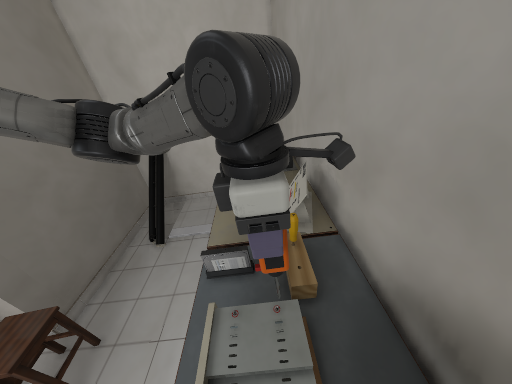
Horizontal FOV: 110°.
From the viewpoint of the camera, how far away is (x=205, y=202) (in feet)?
8.135

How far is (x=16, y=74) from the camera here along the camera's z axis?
122.5 cm

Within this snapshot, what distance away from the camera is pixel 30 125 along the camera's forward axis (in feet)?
0.826

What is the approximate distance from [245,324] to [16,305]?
1674mm

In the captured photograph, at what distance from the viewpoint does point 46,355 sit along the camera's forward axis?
1.207 metres

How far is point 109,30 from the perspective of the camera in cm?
162.6

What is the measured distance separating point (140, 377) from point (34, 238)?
3.711 feet

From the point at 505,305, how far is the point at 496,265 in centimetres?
5.1

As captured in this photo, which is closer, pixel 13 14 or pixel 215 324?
pixel 215 324

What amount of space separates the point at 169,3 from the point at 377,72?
6.727 feet

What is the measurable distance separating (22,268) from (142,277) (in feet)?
2.380

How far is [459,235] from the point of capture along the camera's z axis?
27.7 cm

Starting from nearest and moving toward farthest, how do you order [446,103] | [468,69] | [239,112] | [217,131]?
[239,112] → [217,131] → [468,69] → [446,103]

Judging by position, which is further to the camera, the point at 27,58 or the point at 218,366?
the point at 27,58

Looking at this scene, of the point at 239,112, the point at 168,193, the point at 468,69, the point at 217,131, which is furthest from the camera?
the point at 168,193

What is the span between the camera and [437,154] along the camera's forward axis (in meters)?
0.294

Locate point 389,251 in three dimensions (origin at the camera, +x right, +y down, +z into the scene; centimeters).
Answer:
(32.9, 14.7, 44.3)

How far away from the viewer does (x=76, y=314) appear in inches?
54.60

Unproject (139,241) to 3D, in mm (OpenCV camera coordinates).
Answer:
(-1317, 559, 2031)

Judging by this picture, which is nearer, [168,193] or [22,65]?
[22,65]

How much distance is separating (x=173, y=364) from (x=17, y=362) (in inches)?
27.38

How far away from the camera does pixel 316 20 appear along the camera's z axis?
0.687 metres

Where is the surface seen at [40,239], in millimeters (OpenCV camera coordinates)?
(-1484, 327, 1237)
